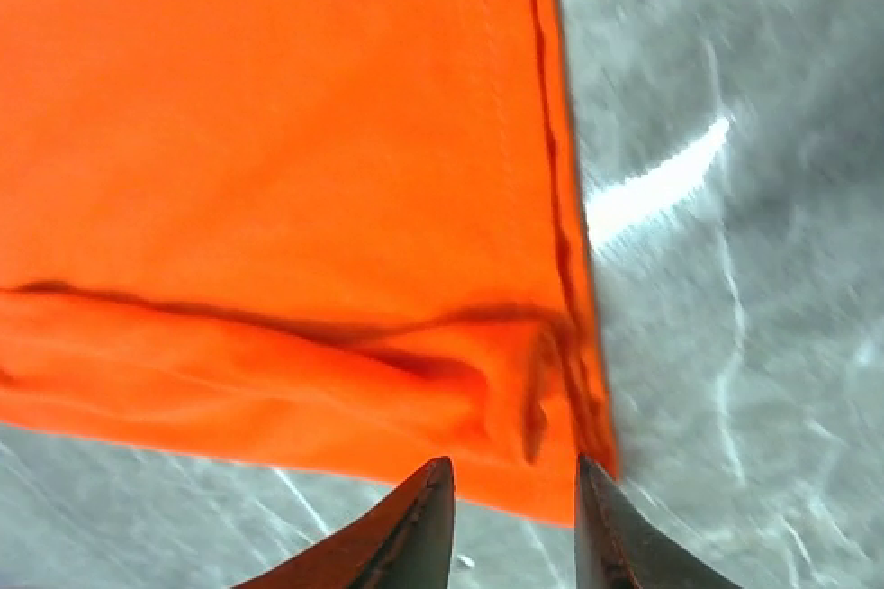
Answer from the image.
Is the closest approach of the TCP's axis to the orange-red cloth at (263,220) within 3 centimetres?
no
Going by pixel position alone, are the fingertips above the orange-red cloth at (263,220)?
no
